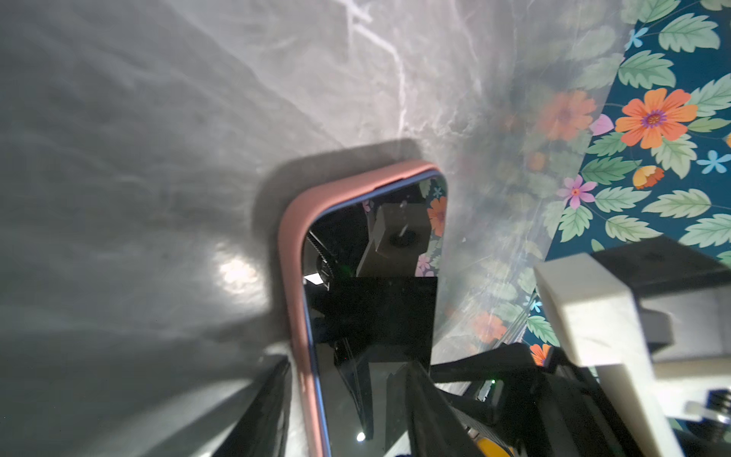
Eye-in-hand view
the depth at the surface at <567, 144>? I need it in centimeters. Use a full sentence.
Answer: Looking through the camera, the surface at <567, 144> is about 32.6 cm away.
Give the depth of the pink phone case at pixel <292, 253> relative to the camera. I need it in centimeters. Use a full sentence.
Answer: Seen from the camera, the pink phone case at pixel <292, 253> lies at a depth of 7.0 cm.
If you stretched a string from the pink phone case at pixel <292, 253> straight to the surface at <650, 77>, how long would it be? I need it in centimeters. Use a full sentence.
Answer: The straight-line distance between the pink phone case at pixel <292, 253> and the surface at <650, 77> is 67.7 cm.
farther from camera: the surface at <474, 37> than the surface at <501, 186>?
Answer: no
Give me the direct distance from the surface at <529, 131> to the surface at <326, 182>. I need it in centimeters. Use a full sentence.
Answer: A straight line from the surface at <529, 131> to the surface at <326, 182> would be 20.4 cm long.
